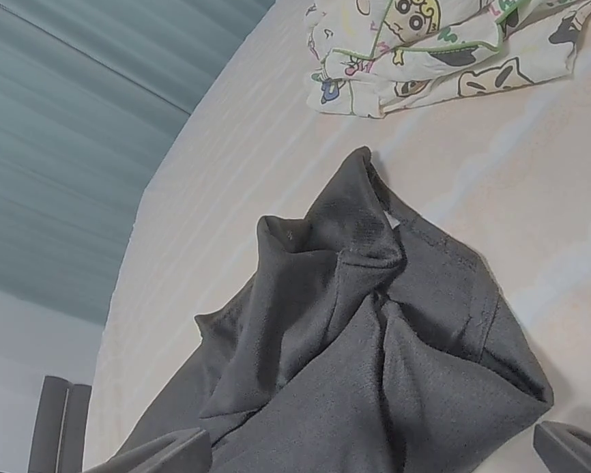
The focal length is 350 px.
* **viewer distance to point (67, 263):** 211.9 cm.
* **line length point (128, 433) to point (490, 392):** 53.2 cm.
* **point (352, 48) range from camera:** 26.3 cm.
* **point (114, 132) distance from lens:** 168.4 cm.
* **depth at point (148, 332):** 53.8 cm.
